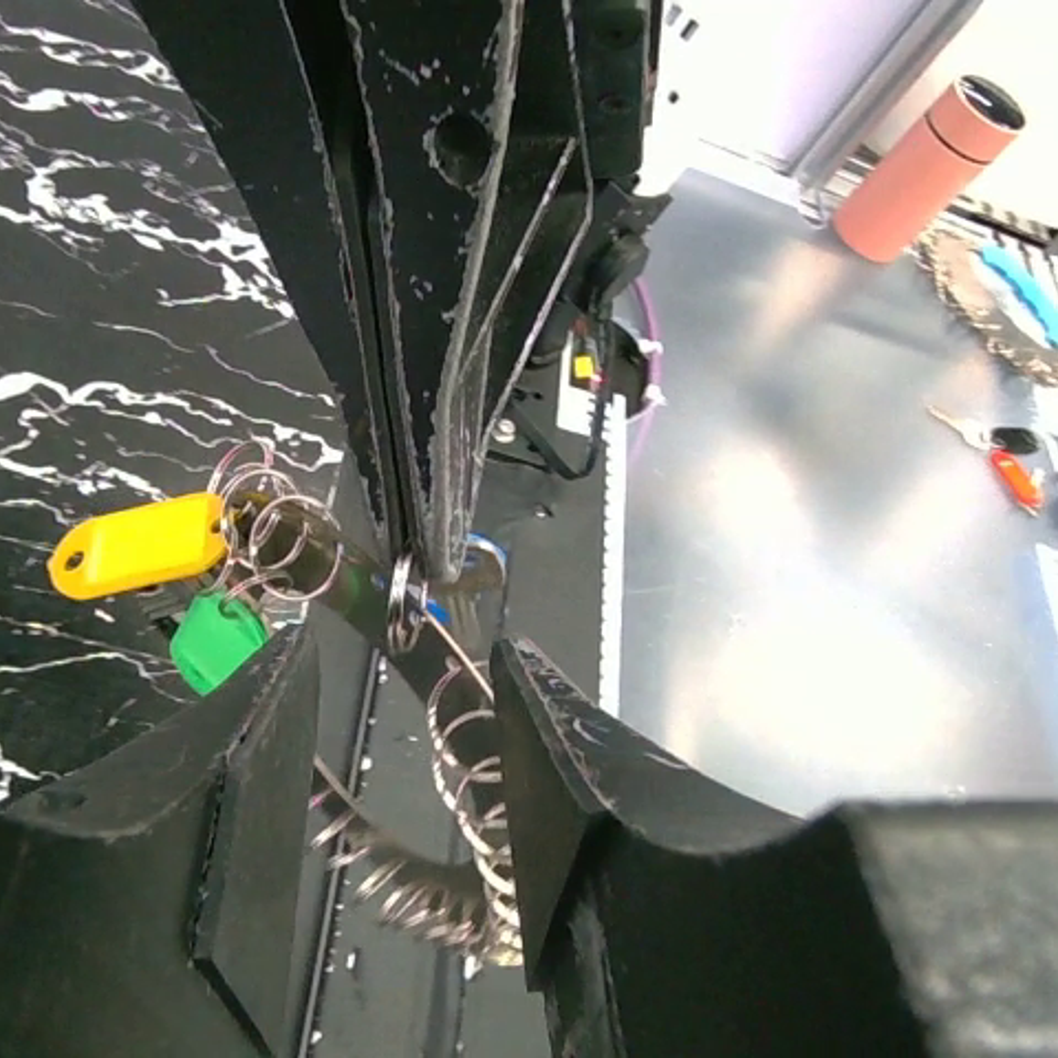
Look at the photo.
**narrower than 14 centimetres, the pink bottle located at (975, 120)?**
Yes.

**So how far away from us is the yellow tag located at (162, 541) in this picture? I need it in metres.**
0.198 metres.

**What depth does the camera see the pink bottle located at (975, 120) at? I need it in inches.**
24.4 inches.

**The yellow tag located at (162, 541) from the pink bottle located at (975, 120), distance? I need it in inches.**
27.4 inches.

